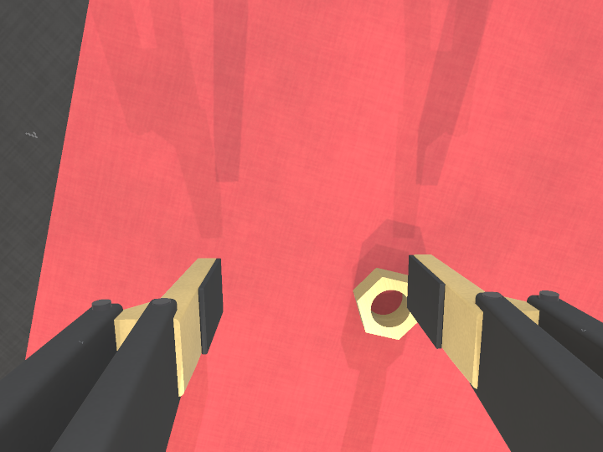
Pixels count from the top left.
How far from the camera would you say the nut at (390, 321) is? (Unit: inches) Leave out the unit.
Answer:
7.5
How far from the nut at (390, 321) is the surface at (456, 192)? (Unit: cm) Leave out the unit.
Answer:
6.3
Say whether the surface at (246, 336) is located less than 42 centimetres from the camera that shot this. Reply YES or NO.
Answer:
YES
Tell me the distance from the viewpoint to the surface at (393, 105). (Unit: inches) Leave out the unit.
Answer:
7.1
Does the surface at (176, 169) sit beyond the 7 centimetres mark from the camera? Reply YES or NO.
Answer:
YES
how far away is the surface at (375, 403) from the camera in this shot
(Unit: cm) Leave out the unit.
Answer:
20.8
